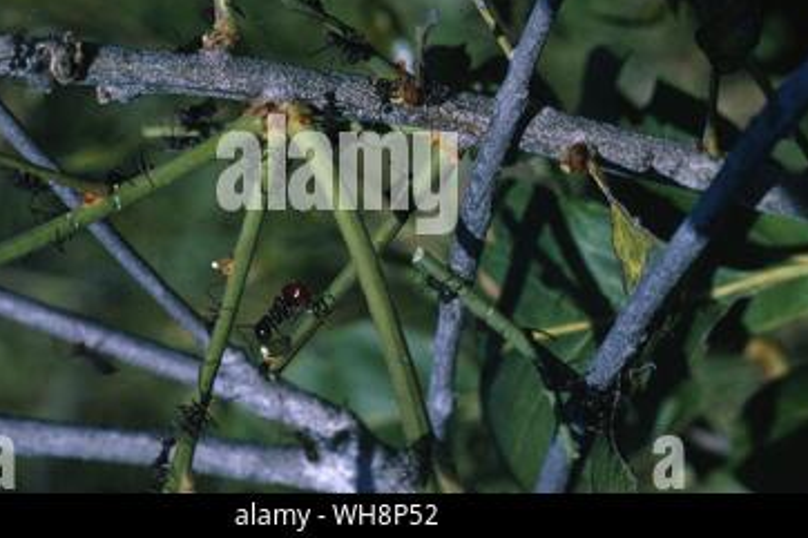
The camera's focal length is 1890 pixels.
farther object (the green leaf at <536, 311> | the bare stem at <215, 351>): The green leaf
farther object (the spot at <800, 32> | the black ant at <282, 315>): The spot at <800, 32>
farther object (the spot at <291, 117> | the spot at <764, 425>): The spot at <764, 425>
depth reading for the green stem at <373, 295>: 24 cm
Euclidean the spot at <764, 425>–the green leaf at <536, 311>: 5 cm
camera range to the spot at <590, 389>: 27 cm
